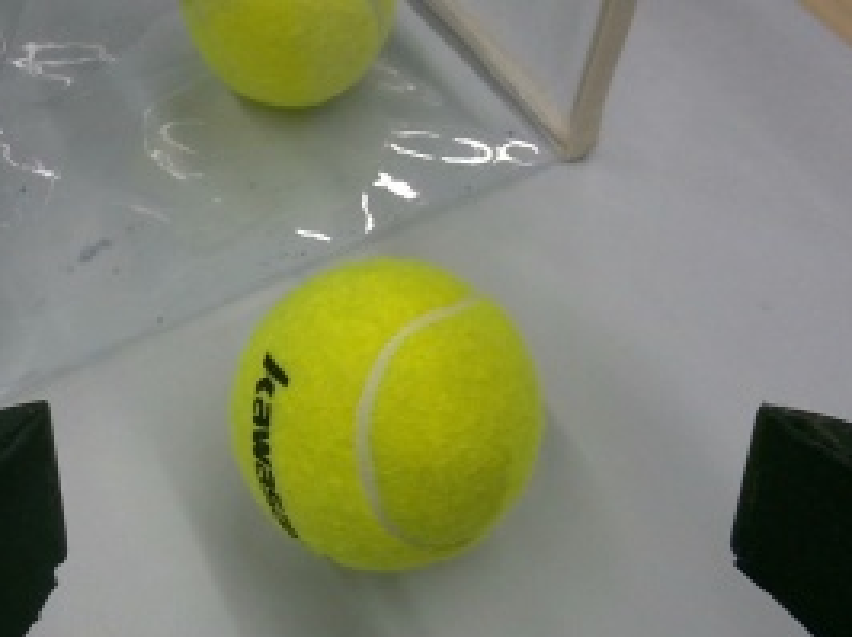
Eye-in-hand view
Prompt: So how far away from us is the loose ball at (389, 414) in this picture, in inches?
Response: Depth: 5 in.

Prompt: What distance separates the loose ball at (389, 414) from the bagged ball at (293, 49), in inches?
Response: I'd say 5 in.

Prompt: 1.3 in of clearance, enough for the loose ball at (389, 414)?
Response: no

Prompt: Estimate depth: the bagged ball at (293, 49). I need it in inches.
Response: The camera is 8 in from the bagged ball at (293, 49).

